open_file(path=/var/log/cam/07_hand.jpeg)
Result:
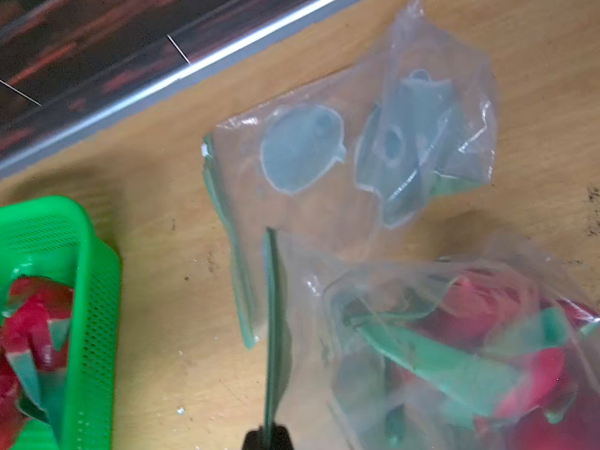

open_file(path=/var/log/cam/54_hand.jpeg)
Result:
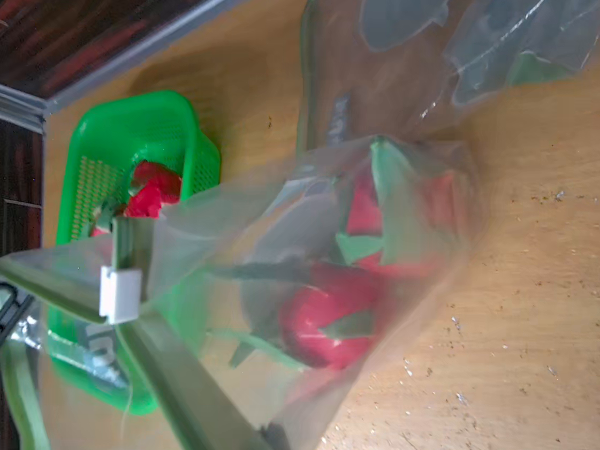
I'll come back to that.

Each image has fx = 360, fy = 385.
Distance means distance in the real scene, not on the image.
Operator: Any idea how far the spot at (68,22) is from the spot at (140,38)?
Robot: 4.5 inches
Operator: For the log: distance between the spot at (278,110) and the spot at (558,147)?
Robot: 11.5 inches
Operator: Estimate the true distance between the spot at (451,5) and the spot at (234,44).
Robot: 11.2 inches
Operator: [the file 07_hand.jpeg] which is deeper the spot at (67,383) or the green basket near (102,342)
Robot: the green basket near (102,342)
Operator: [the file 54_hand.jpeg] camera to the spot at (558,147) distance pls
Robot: 13.6 inches
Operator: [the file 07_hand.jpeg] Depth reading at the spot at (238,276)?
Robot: 15.8 inches
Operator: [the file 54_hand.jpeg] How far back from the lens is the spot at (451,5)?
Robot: 15.3 inches
